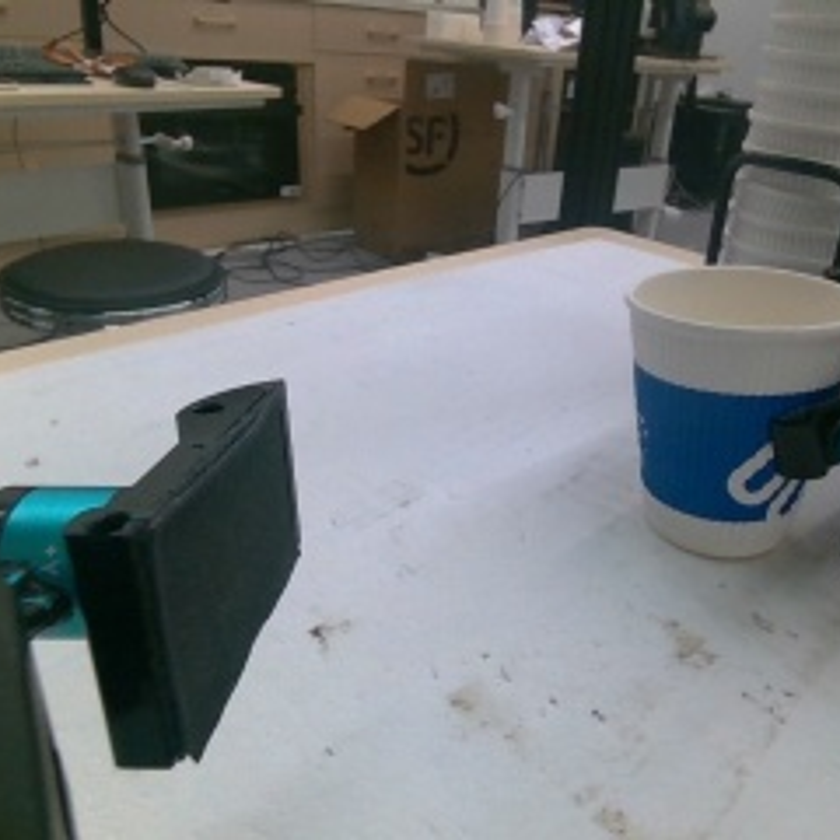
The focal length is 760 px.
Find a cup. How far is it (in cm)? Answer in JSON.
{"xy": [747, 330], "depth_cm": 23.6}
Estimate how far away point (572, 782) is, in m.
0.196
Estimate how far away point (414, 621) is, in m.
0.243
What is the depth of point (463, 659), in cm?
23.0
